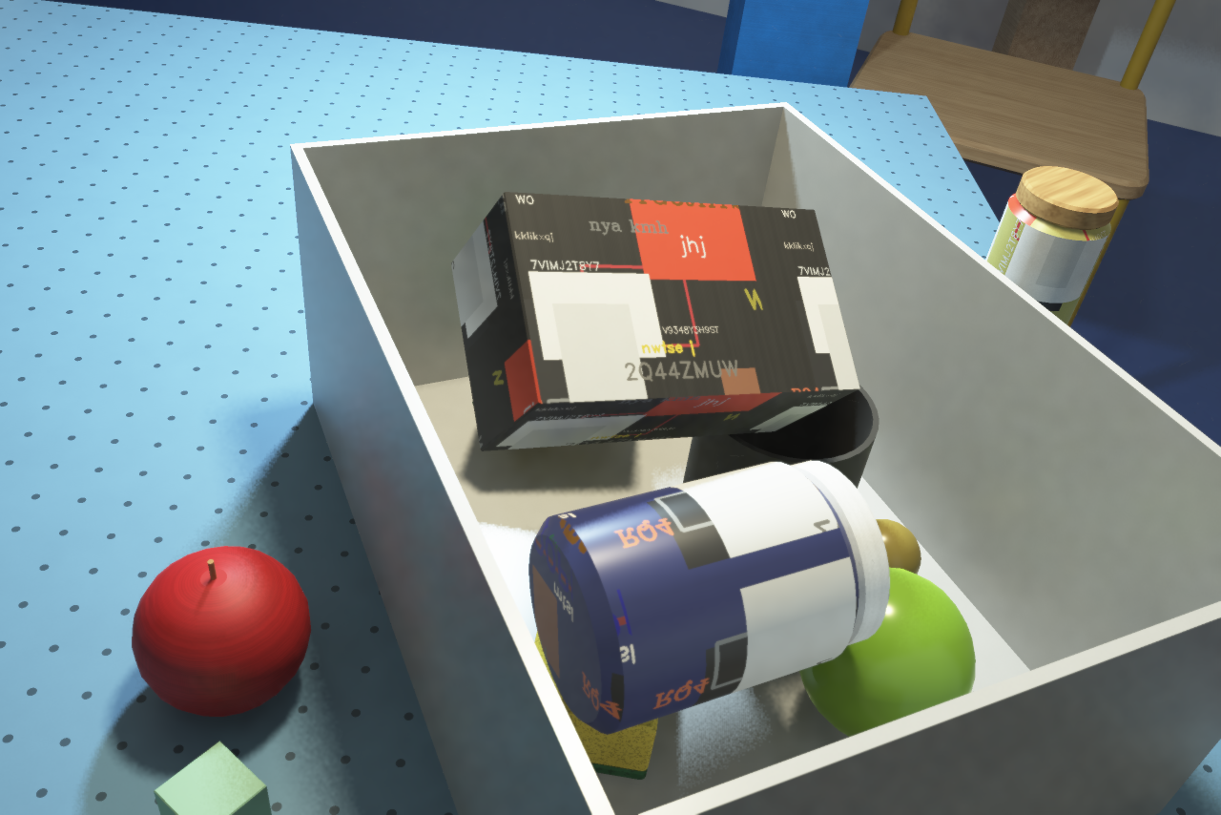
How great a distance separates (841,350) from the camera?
0.46 metres

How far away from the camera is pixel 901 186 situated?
0.96 m

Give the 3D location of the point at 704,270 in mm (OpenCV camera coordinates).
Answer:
(39, -58, 441)

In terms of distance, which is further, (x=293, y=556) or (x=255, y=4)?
(x=255, y=4)

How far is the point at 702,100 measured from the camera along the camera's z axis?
3.507 feet

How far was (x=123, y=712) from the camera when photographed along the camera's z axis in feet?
1.53

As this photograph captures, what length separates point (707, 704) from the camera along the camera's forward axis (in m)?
0.50

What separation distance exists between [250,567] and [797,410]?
0.25m

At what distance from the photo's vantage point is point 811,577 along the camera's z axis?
38.7 cm

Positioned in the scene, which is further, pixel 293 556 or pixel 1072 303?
pixel 1072 303

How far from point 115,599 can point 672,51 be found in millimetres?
2651

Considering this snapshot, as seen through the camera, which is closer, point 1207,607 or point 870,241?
point 1207,607

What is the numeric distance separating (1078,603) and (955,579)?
0.09m

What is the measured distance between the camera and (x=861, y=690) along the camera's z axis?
439 mm

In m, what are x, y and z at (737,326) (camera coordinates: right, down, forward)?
(0.053, -0.034, 0.440)

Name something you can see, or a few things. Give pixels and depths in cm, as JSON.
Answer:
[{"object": "jar", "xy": [704, 589], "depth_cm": 37.1}]

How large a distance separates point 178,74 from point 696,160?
1.937 feet

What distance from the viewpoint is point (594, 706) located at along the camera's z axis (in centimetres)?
37.6
